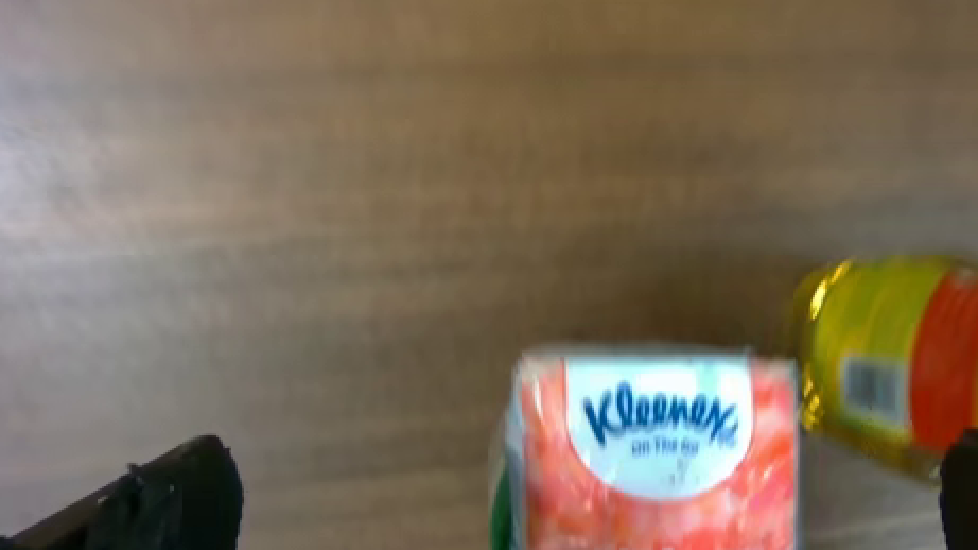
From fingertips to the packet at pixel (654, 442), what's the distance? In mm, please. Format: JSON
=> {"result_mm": 34}
